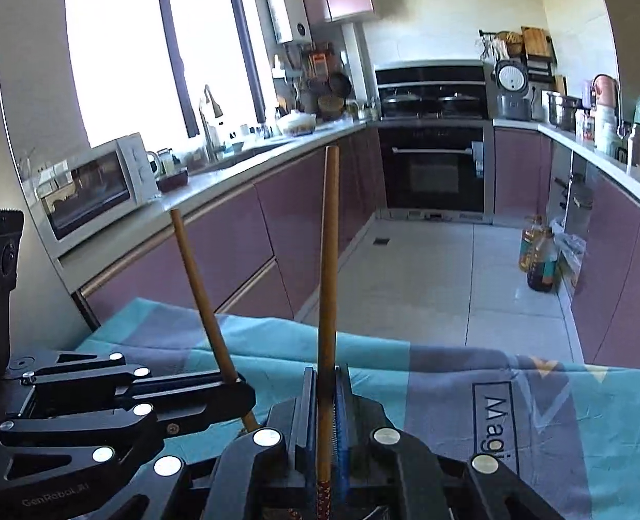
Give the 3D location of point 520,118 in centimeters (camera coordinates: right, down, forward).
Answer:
(133.6, -100.5, 168.8)

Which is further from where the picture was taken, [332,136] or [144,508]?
[332,136]

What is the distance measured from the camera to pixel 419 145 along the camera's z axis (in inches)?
80.66

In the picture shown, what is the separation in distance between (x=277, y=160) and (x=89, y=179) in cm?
71.5

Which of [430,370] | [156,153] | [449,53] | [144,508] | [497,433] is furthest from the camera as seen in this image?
[449,53]

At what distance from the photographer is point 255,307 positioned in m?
1.126

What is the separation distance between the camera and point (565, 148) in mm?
1203

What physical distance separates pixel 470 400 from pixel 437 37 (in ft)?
8.925

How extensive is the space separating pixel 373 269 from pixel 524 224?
3.967ft

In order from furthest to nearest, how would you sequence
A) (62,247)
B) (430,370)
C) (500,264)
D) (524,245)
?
(500,264), (524,245), (62,247), (430,370)

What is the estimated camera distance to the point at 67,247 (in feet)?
2.191

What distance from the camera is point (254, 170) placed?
1.089 metres

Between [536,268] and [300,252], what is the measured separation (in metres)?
1.202

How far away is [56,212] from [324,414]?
90.2 centimetres

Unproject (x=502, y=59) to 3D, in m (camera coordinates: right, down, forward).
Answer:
(1.354, -1.581, 1.764)

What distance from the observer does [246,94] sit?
2041 mm

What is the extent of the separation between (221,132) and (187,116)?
25.2 centimetres

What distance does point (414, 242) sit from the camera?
204.1 centimetres

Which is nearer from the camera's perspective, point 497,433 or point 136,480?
point 136,480

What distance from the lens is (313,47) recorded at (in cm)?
227.7

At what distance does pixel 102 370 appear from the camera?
0.305 ft

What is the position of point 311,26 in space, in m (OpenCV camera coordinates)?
(-0.076, -1.964, 2.122)

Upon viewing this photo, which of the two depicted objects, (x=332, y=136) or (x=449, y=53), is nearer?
(x=332, y=136)
